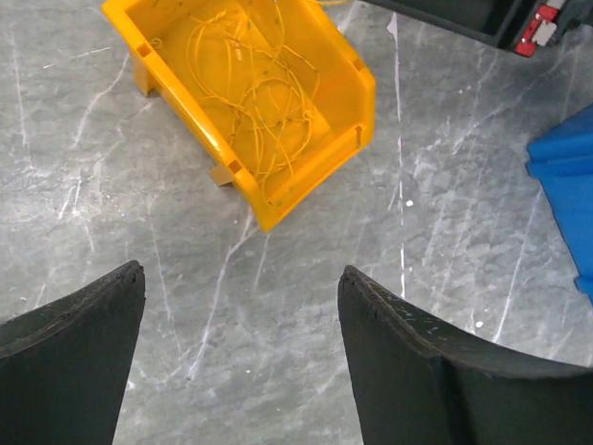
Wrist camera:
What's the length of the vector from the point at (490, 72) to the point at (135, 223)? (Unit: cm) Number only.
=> 37
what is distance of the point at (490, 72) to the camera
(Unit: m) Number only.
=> 0.42
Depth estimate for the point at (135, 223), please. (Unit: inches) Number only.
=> 12
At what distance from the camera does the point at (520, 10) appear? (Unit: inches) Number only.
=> 8
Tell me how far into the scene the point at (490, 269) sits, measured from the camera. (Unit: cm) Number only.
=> 43
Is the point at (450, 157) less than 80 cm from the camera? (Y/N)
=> Y.
